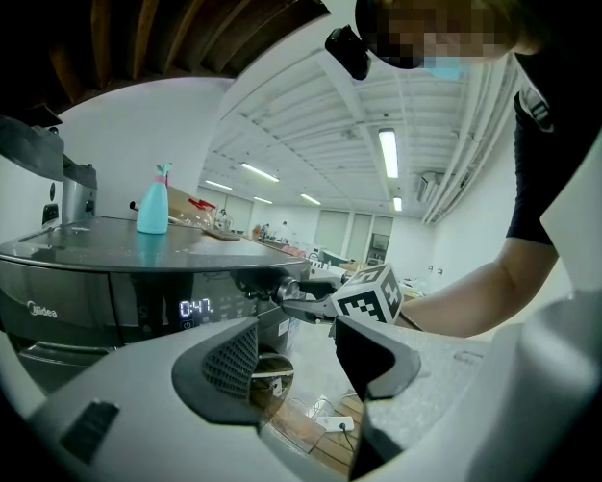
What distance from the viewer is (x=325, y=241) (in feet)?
17.906

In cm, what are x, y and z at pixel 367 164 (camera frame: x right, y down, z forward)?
(145.6, -168.2, 277.4)

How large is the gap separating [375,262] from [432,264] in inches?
76.33

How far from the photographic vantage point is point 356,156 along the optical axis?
2.630 meters

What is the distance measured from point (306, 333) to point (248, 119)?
11.559 feet

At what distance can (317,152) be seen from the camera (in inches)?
113.27

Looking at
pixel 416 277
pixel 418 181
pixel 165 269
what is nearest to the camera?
pixel 165 269

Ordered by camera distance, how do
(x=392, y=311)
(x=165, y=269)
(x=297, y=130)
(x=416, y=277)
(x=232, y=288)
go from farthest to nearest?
(x=416, y=277) → (x=297, y=130) → (x=232, y=288) → (x=392, y=311) → (x=165, y=269)

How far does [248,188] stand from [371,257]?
534.5 centimetres

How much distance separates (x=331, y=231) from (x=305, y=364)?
4.656m

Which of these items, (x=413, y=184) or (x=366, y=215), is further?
(x=366, y=215)

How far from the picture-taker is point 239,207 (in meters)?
5.683

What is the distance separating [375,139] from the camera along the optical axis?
1.794 meters

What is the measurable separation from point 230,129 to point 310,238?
4191 millimetres

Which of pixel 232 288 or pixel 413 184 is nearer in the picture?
pixel 232 288

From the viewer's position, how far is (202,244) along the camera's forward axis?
0.940 feet

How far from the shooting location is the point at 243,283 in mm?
215

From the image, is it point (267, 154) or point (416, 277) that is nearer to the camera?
point (267, 154)

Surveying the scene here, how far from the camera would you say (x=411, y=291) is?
2.039m

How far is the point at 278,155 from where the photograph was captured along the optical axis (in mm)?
3287

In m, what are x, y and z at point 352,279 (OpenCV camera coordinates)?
(0.076, 0.057, 0.202)

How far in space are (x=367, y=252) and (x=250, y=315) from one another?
210.08 inches

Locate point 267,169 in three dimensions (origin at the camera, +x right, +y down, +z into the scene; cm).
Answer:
(-106.1, -229.6, 430.3)
